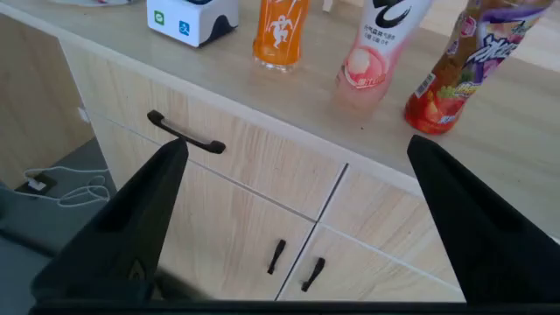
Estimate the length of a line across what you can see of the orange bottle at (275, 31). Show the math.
Physical size ≈ 5.8 cm
Edges: (257, 28), (301, 36)
Size in the image = √((301 − 257)² + (36 − 28)²) = 45 px
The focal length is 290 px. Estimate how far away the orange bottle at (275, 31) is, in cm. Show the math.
Distance from the camera = focal length × physical size / size in the image = 290 × 5.8 / 45 = 37.4 cm
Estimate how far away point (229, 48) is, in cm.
43.9
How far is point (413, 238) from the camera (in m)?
0.385
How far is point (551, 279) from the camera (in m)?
0.065
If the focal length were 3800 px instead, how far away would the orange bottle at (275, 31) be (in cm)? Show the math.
Distance from the camera = focal length × physical size / size in the image = 3800 × 5.8 / 45 = 489.8 cm
